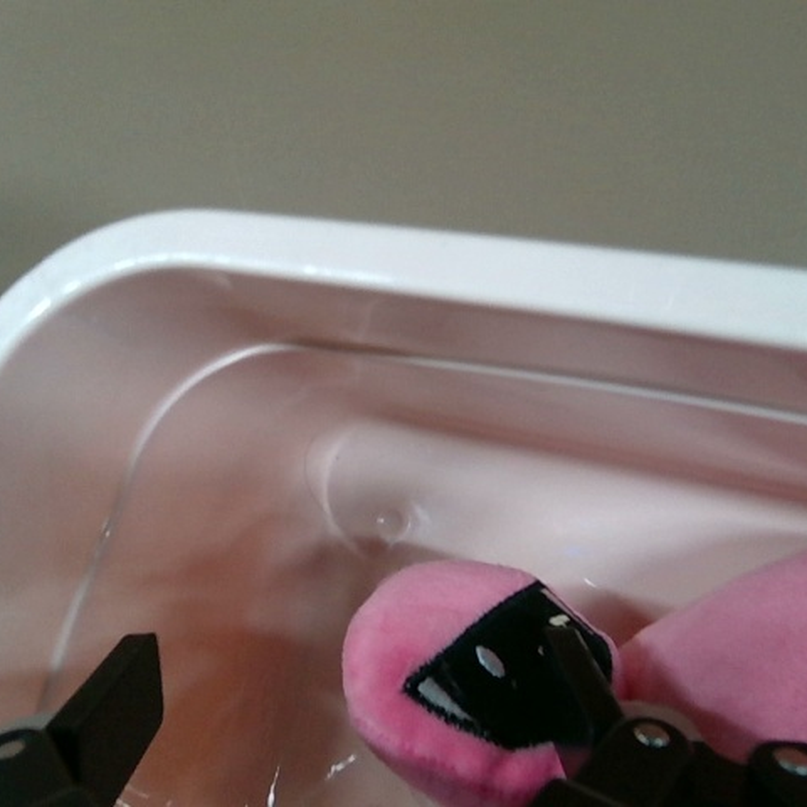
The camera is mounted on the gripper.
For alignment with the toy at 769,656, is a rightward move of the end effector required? yes
